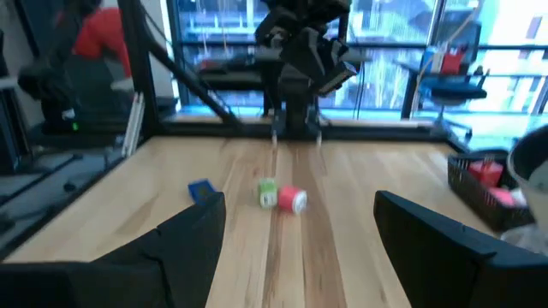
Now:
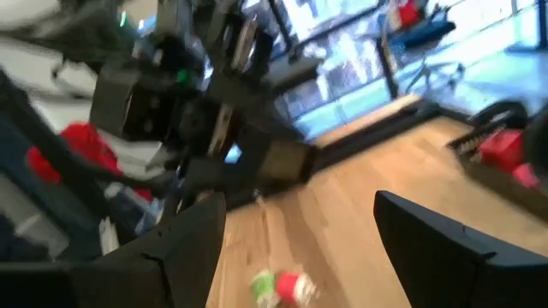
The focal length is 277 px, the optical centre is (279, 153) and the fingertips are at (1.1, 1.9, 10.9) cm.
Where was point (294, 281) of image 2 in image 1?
[296, 192]
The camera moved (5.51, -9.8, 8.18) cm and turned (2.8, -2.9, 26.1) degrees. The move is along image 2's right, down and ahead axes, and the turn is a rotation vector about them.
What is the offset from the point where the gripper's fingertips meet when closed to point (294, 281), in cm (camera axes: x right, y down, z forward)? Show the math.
In image 1: (296, 192)
Lens distortion: small
Corrected for the turn = (296, 192) rotated by (-2.8, 2.9, -26.1) degrees = (329, 191)
Parallax in y = 191 − 281 = -90 px
Pixels from centre = 191 − 153 = 38 px
Depth = (focal length × move down − pixels from centre × move ahead) / parallax = (277 × (-9.8) − 38 × 8.18) / (-90) = (-2714.6 − 310.84) / (-90) = -3025.44 / (-90) = 33.6 cm
Right of the camera = (x − centre x) × depth / focal length = (294 − 279) × 33.6 / 277 = 1.8 cm
Down from the camera = (y − centre y) × depth / focal length = (281 − 153) × 33.6 / 277 = 15.5 cm
From the fingertips = (right, down, depth) − fingertips = (1.8, 15.5, 33.6) − (1.1, 1.9, 10.9) = (0.7, 13.6, 22.7) cm
Between the fingers? no
